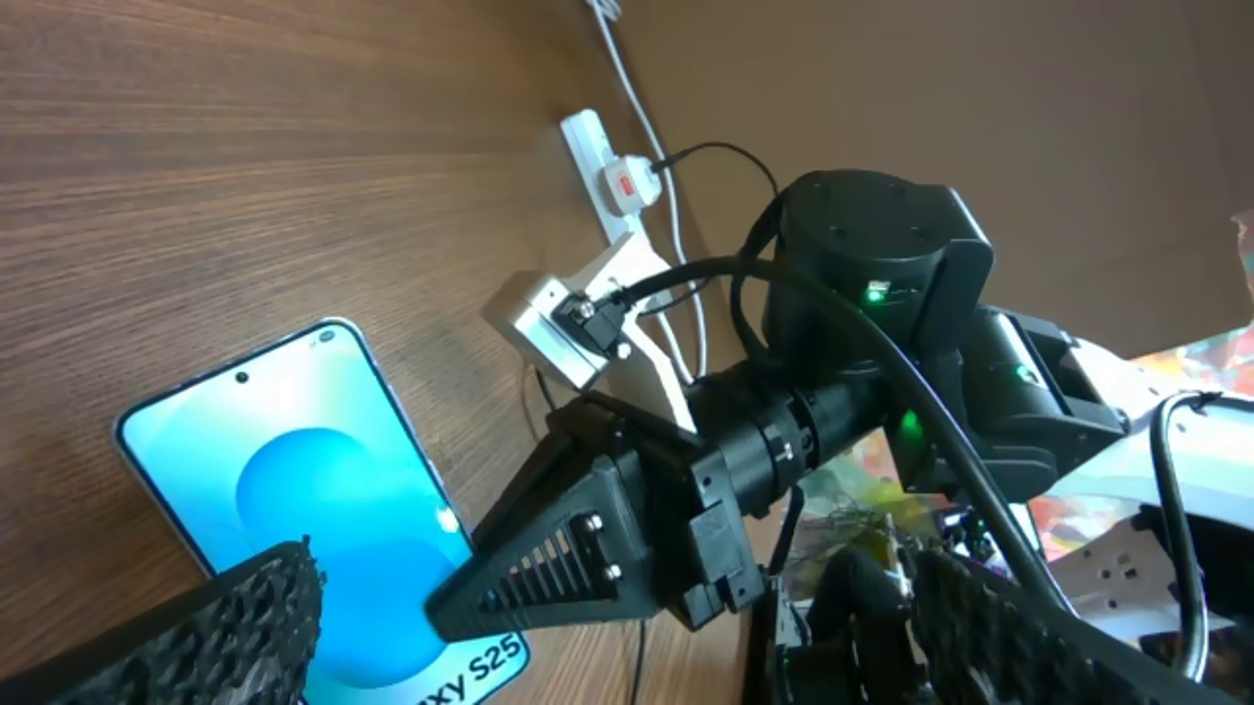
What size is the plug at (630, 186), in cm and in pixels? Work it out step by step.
Physical span ≈ 4.9 cm
Endpoints: (617, 159), (642, 209)
Apparent span = sqrt((642 - 617)^2 + (209 - 159)^2) = 56 px
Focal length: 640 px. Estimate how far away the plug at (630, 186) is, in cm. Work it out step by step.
Depth = focal length * physical span / apparent span = 640 * 4.9 / 56 = 56.0 cm
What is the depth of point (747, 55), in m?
0.864
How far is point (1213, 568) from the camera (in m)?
0.360
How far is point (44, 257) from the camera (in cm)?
18.1
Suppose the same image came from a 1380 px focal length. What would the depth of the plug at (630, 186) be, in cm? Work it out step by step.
Depth = focal length * physical span / apparent span = 1380 * 4.9 / 56 = 120.8 cm
